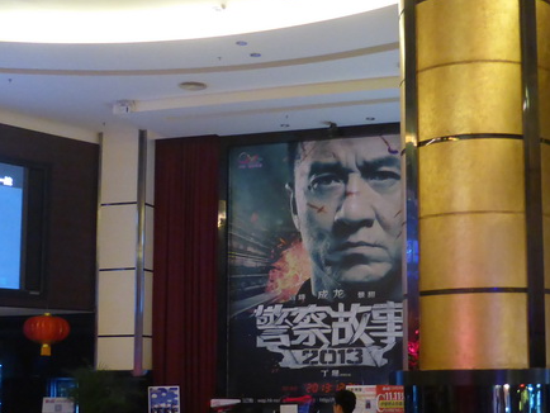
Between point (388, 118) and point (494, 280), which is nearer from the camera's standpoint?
point (494, 280)

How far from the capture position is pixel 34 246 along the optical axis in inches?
613

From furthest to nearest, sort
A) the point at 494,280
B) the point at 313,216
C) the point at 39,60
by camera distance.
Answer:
the point at 313,216
the point at 39,60
the point at 494,280

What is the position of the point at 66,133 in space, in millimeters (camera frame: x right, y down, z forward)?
(-3261, -1133, 16234)

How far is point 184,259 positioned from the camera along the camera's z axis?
16.1m

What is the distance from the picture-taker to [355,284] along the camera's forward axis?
1502 centimetres

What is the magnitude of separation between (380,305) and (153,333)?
3731 millimetres

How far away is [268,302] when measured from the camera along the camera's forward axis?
1553 cm

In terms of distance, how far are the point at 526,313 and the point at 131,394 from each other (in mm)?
10267

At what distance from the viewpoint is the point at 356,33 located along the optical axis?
11.8 metres

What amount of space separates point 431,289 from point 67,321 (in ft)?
35.9

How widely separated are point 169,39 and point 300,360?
5488mm

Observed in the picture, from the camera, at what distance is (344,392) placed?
7.44 metres

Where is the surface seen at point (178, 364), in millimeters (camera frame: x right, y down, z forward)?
(-1513, 2498, 15677)

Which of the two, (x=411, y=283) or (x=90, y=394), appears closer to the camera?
(x=411, y=283)

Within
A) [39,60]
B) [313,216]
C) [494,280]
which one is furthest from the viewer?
[313,216]

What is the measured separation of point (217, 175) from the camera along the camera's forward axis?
16.1 meters

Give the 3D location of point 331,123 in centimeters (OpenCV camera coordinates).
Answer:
(89, -128, 1535)

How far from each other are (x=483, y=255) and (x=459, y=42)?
4.69 ft

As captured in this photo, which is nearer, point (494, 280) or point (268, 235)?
point (494, 280)

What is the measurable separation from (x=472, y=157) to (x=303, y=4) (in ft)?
19.5

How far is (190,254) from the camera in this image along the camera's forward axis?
1606 centimetres

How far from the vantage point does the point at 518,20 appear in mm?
6494
